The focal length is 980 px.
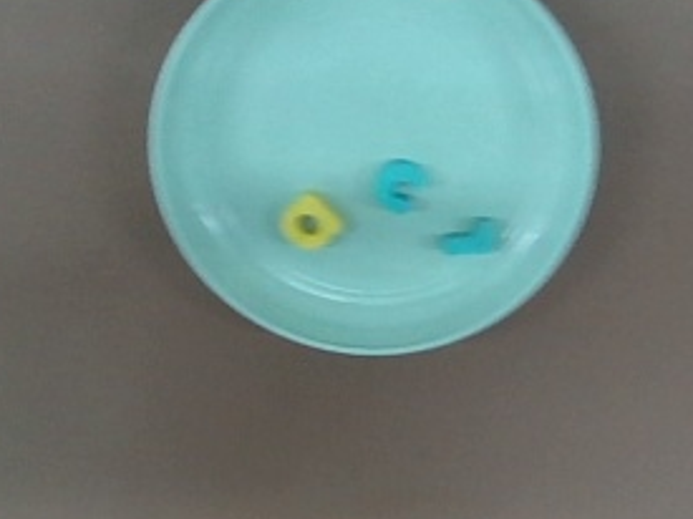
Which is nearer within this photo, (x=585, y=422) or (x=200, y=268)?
(x=200, y=268)

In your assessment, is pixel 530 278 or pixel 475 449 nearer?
pixel 530 278

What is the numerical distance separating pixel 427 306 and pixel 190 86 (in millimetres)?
153

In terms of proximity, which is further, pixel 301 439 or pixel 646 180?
pixel 301 439

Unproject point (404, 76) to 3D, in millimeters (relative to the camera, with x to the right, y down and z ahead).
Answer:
(26, -83, 441)

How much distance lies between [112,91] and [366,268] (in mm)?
146

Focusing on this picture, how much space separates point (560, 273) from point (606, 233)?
0.098ft

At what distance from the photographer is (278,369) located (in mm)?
510

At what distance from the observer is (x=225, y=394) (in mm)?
518

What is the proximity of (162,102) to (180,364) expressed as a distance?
0.148 m

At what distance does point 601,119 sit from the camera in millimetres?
451

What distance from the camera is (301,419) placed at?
0.522 m

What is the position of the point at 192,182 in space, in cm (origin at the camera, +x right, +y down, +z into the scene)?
(-7.1, -3.6, 45.3)

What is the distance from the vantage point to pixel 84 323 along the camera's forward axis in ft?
1.652

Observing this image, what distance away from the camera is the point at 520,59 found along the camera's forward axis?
430 mm

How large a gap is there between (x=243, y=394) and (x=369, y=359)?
6.9 cm

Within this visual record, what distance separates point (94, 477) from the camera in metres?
0.541

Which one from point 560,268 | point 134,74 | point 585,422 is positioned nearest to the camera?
point 134,74

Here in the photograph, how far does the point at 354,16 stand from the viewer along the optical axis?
16.95 inches

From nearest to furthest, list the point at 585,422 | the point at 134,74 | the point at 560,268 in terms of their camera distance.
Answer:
the point at 134,74 → the point at 560,268 → the point at 585,422

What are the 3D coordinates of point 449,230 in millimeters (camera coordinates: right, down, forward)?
(50, -14, 470)

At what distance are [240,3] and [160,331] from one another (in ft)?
0.579

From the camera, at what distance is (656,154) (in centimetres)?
45.7
